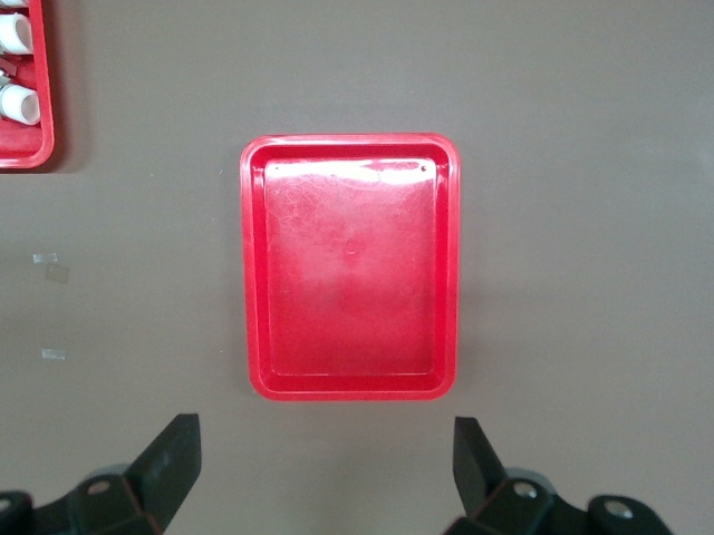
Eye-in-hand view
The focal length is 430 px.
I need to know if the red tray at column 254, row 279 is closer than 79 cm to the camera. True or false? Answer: True.
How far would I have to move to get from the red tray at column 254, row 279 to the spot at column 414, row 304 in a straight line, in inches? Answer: 8.1 in.
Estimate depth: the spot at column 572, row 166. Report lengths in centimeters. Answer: 54.3 cm.
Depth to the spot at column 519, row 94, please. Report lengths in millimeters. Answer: 532 mm.
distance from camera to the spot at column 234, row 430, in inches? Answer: 23.4 in.
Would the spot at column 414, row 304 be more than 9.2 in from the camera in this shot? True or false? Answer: True.
